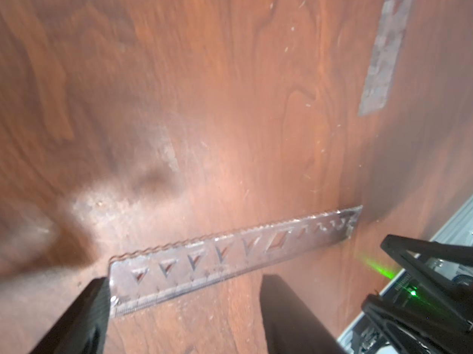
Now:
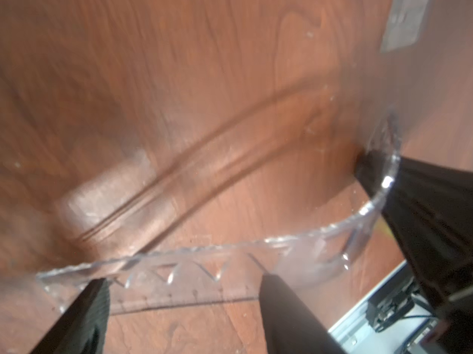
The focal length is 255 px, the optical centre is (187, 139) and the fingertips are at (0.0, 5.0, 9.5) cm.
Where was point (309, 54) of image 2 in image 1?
[307, 119]
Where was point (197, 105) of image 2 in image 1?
[227, 158]
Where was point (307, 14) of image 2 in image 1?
[306, 92]
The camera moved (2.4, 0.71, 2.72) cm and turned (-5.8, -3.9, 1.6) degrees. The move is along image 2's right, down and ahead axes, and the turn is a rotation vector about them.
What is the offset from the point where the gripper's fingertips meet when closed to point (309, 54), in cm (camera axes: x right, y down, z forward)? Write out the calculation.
Match in image 1: (307, 119)
Lens distortion: small, but non-square pixels can throw off triangulation
Estimated depth: about 10.8 cm
Right of the camera: about 5.2 cm
Down from the camera: about -3.4 cm
From the fingertips = (right, down, depth) - fingertips = (5.2, -3.4, 10.8) - (0.0, 5.0, 9.5) = (5.2, -8.4, 1.3) cm
If I closed now, would that point be between the fingertips? no
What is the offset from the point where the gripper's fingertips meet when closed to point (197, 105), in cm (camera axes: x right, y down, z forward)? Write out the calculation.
Match in image 1: (227, 158)
Lens distortion: small
With the camera's turn undone = (227, 158) rotated by (5.8, 3.9, -1.6) degrees = (245, 131)
Disparity in x = 245 - 197 = 48 px
Pixels from centre = 245 - 187 = 58 px
Depth = (focal length * move right - pixels from centre * move ahead) / disparity = (255 * 2.4 - 58 * 2.72) / 48 = (612 - 157.76) / 48 = 454.24 / 48 = 9.5 cm
Right of the camera = (x - centre x) * depth / focal length = (197 - 187) * 9.5 / 255 = 0.4 cm
Down from the camera = (y - centre y) * depth / focal length = (105 - 139) * 9.5 / 255 = -1.3 cm
From the fingertips = (right, down, depth) - fingertips = (0.4, -1.3, 9.5) - (0.0, 5.0, 9.5) = (0.4, -6.3, 0.0) cm
If I closed now, would that point be between the fingertips? no
